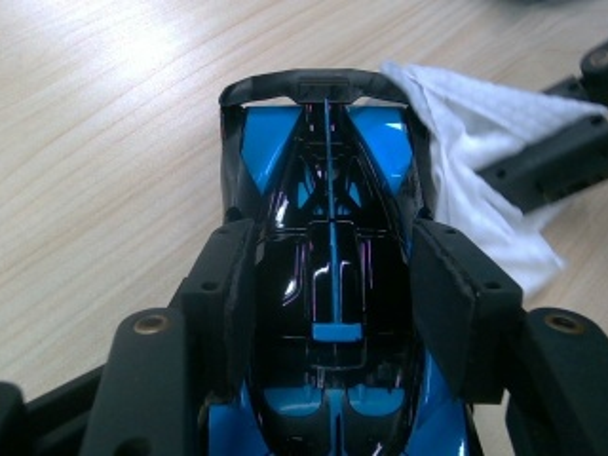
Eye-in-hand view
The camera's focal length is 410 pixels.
Operator: For this image, determine the depth of the spot at <348, 120>. Reply in plain English.
Robot: Around 12.2 cm.
Operator: Estimate the true distance between the spot at <132, 238> and the spot at <101, 337>. Reply in plain English.
Robot: I'd say 3.6 cm.
Operator: What's the depth of the spot at <101, 337> in this frame? Reply in plain English.
Robot: I'd say 13.0 cm.
Operator: quick q: the spot at <447, 118> farther from cam than the spot at <132, 238>?
Robot: no
